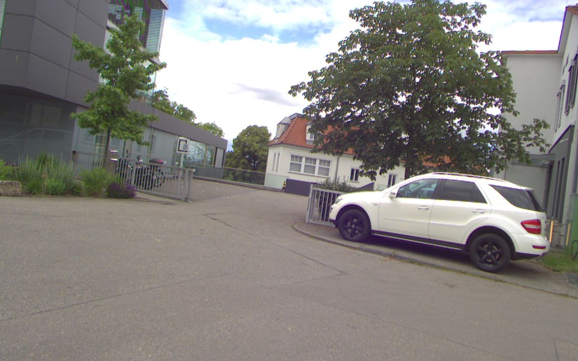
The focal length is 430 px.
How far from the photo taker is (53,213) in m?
8.30

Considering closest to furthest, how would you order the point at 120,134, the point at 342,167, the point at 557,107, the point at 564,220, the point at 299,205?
the point at 120,134, the point at 564,220, the point at 299,205, the point at 557,107, the point at 342,167

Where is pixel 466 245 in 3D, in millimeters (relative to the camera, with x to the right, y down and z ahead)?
(3536, 1243, 8430)

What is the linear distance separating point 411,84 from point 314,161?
28.8m

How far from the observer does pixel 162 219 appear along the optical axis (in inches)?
380

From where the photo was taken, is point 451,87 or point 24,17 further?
point 24,17

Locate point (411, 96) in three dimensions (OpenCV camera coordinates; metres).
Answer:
(3.65, -2.42, 12.58)

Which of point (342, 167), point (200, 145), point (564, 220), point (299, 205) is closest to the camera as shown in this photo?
point (564, 220)

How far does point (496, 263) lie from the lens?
26.7 ft

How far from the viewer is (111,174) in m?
15.0

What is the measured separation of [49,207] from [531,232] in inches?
381

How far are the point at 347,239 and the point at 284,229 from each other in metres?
1.85

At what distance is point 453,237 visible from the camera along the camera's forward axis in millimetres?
8626

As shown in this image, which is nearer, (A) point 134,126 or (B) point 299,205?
(A) point 134,126

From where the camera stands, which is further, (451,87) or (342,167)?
(342,167)

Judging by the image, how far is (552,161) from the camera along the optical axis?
19068 millimetres

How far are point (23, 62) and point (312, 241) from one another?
418 inches

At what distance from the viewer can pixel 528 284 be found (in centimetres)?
766

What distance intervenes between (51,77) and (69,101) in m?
1.43

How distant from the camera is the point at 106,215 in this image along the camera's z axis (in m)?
9.11

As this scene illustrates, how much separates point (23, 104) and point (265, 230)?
40.5 feet

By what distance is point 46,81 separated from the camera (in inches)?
562

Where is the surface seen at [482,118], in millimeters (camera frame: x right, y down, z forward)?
(5743, -1785, 12465)
